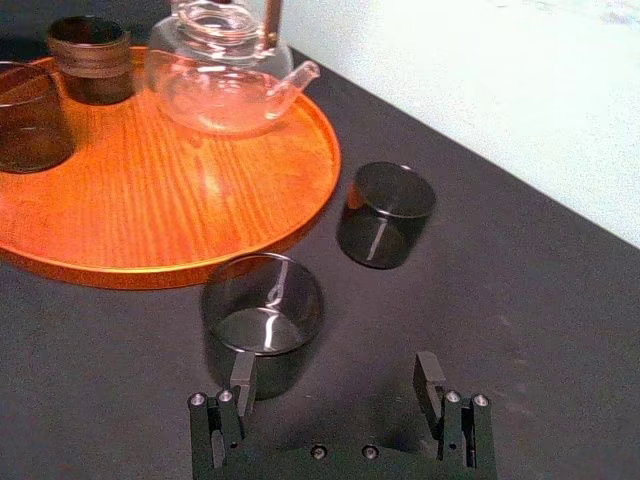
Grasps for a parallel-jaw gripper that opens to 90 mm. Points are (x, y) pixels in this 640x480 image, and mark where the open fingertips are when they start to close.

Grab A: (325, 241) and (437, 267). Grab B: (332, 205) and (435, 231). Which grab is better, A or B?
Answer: B

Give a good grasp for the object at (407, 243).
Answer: [[334, 195], [436, 236]]

